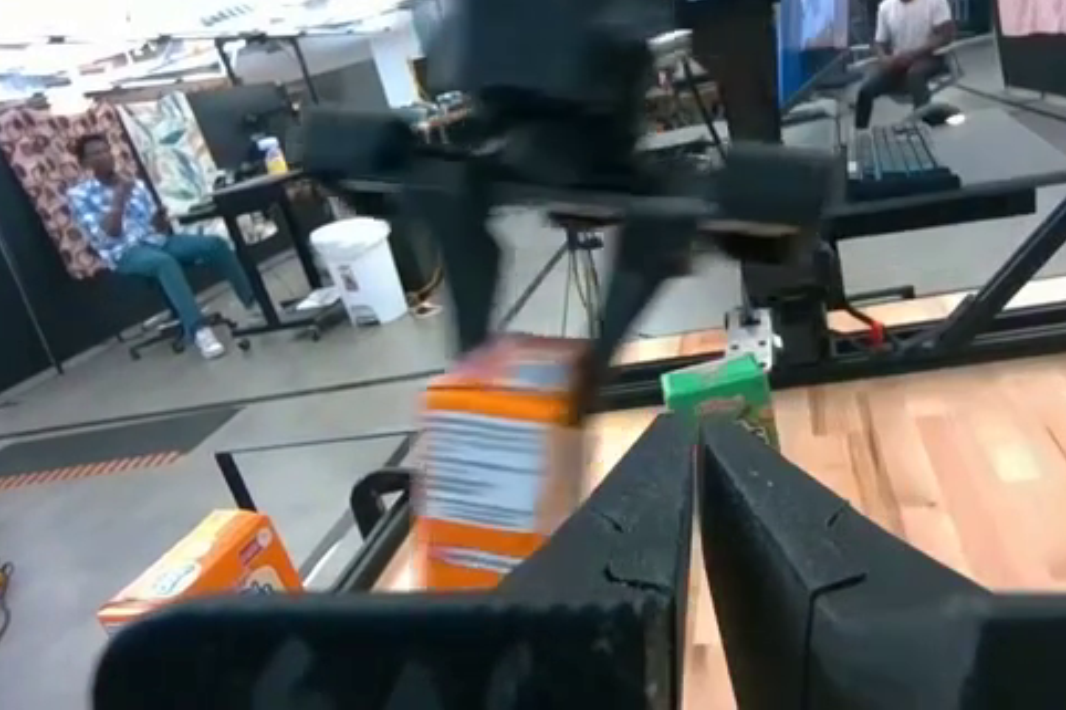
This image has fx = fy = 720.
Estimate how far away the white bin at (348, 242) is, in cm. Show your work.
Actual size ≈ 37.5 cm
Edge pixels: (332, 278), (395, 264)
Size in the image = sqrt((395 - 332)^2 + (278 - 264)^2) = 65 px
Distance from the camera = focal length * actual size / size in the image = 720 * 37.5 / 65 = 415.4 cm
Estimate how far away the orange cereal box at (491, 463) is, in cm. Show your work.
Actual size ≈ 5.3 cm
Edge pixels: (423, 463), (587, 463)
Size in the image = 587 - 423 = 164 px
Distance from the camera = focal length * actual size / size in the image = 720 * 5.3 / 164 = 23.3 cm
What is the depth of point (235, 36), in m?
4.963
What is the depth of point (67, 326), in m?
4.686
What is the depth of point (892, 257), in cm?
305.9
